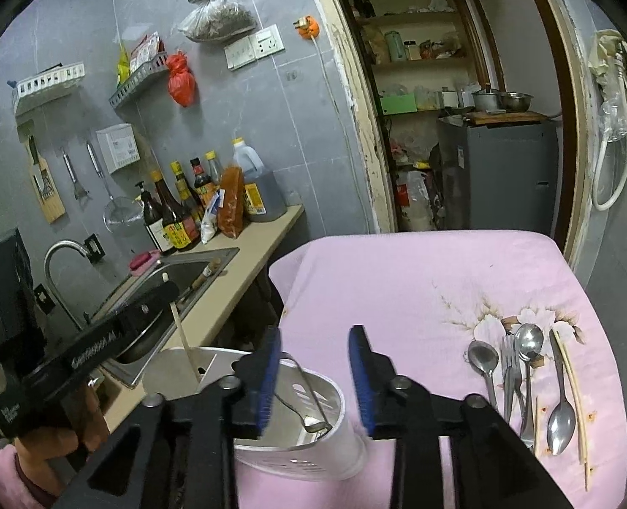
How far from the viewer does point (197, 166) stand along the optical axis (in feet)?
2.471

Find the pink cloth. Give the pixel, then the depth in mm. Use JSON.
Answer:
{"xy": [415, 278], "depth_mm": 378}

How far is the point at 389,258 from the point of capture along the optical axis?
41.5 cm

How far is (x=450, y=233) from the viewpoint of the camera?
418mm

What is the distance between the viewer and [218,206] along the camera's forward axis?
713 mm

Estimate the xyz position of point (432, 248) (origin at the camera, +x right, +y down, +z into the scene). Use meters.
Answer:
(0.202, -0.012, 0.408)

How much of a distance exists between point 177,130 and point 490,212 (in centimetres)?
128.4

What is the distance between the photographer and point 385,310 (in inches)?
13.73

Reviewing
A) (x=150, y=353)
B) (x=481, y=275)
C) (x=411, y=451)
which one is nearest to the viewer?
(x=411, y=451)

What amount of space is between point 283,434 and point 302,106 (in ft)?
2.306

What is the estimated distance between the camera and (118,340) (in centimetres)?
11.0

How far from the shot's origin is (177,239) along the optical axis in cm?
72.0

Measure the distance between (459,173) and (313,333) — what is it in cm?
109.2

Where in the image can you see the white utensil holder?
(310,439)

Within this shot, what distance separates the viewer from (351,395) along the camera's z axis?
0.844 ft

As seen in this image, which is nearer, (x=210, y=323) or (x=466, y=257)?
(x=466, y=257)

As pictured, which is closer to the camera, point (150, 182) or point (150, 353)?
point (150, 353)

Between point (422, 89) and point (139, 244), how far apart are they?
77.29 inches

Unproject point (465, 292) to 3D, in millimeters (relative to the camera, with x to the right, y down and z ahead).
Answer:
(221, 53, 329)
